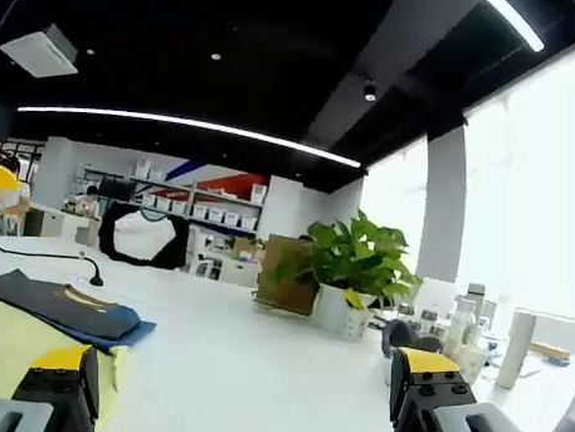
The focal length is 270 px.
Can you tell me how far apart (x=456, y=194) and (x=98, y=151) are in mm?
6702

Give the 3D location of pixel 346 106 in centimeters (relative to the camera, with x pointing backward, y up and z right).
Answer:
(-298.5, 131.9, 74.9)

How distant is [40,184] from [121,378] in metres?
7.105

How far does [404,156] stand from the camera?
339.4 centimetres

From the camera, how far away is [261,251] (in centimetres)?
320.3

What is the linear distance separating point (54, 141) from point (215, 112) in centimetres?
474.5

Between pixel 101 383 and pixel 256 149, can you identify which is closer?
pixel 101 383

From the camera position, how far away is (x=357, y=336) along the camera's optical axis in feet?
2.118

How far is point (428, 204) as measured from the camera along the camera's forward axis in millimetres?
2632

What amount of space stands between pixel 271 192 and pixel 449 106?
12.816 feet

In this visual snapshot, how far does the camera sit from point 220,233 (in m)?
5.075

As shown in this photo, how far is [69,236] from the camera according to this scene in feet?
8.928

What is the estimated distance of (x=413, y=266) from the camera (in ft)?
8.811

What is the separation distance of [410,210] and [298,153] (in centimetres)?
251.9

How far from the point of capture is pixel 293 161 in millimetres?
5341

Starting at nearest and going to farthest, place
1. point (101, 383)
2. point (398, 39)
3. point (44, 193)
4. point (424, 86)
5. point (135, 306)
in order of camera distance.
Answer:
point (101, 383)
point (135, 306)
point (398, 39)
point (424, 86)
point (44, 193)

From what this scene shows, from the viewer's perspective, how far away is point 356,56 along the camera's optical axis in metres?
2.079

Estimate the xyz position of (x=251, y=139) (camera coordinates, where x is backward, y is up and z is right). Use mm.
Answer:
(-4713, 1415, -639)

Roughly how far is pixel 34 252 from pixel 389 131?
370.5cm

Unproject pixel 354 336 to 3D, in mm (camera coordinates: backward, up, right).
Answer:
(-646, -317, 188)

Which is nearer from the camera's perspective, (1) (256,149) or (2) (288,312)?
(2) (288,312)

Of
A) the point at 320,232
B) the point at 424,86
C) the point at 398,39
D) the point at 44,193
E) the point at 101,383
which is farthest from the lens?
the point at 44,193

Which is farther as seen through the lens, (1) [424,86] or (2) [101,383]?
(1) [424,86]
